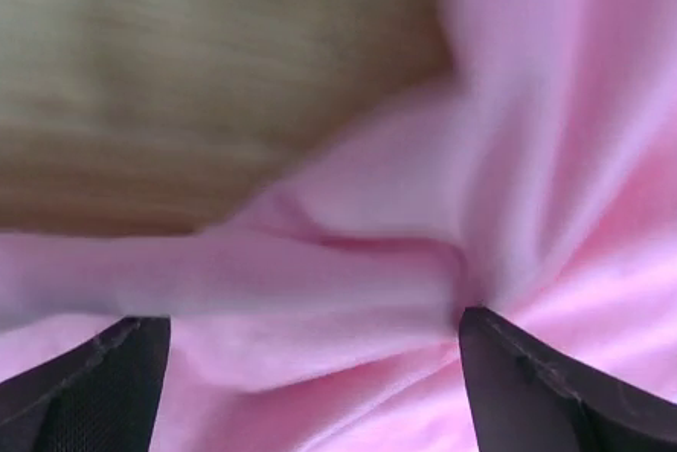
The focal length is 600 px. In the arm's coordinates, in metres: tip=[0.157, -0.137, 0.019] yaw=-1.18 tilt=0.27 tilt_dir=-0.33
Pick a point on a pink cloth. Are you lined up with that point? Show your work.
Pink cloth: at (607, 177)
Spot straight below the gripper: (319, 314)
Offset right in the image: about 0.066 m
Offset up in the image: about 0.036 m
Image right, in the arm's axes = (cos(yaw), sin(yaw)) = (cos(-1.18), sin(-1.18)) = (0.381, -0.925)
Image up, in the arm's axes = (-sin(yaw), cos(yaw)) = (0.925, 0.381)
Move = offset right * image right + offset up * image up = 0.066 * (0.381, -0.925) + 0.036 * (0.925, 0.381) = (0.058, -0.047) m
New position = tip + move = (0.157, -0.137) + (0.058, -0.047) = (0.215, -0.184) m
Length of the move = sqrt(0.058^2 + (-0.047)^2) = 0.075 m
Lined up (within 0.02 m)? 0.075 >= 0.02, so no
